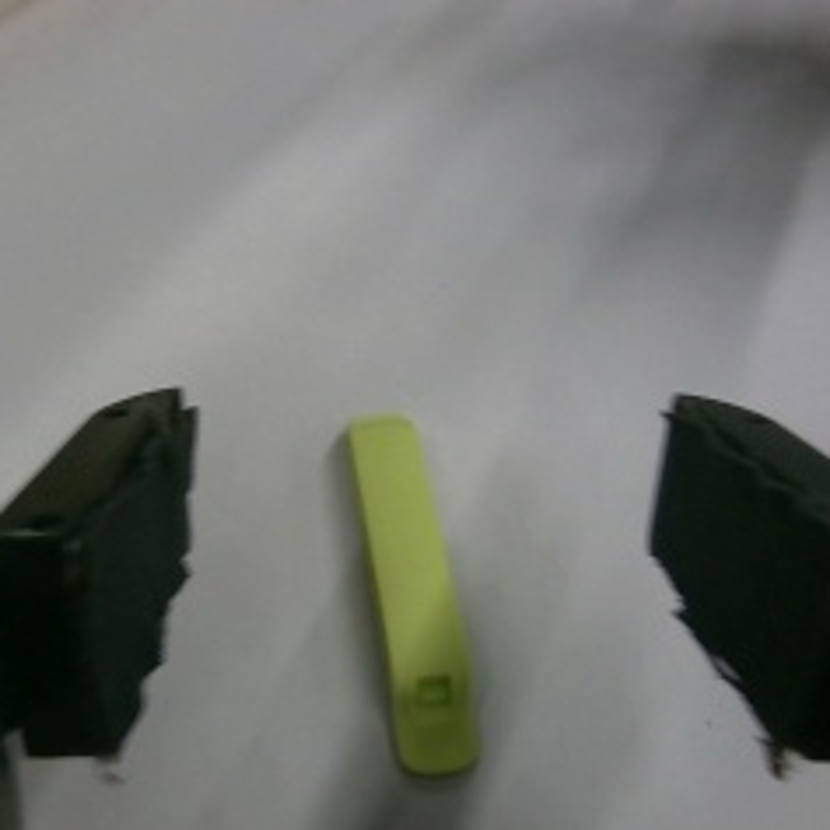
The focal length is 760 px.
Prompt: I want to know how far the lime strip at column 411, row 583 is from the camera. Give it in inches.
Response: 5.2 in, roughly.

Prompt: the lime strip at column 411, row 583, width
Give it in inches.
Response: My estimate is 0.5 in.

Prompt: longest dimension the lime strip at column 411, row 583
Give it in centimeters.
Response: Roughly 6.5 cm at its longest.

